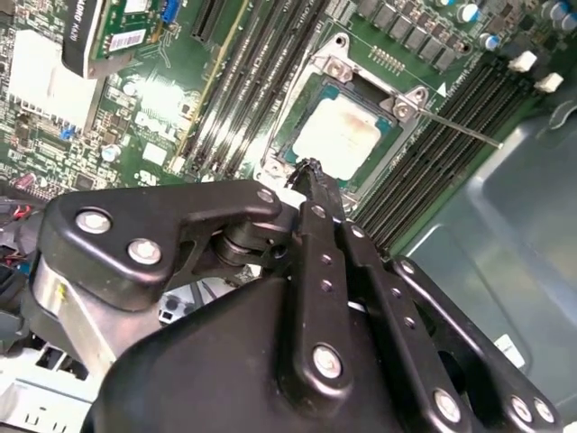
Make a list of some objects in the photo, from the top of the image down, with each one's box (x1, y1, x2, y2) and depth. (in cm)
green expansion card: [0, 0, 577, 249], 20.8 cm
green circuit board: [0, 0, 575, 213], 21.2 cm
black memory slot: [191, 0, 225, 43], 18.6 cm
green circuit board: [94, 0, 162, 59], 15.8 cm
blue capacitor: [479, 33, 500, 51], 18.8 cm
white plastic connector: [508, 51, 537, 72], 18.2 cm
black memory slot: [355, 56, 532, 248], 22.8 cm
white plastic connector: [535, 72, 563, 93], 18.7 cm
blue capacitor: [60, 126, 75, 140], 22.4 cm

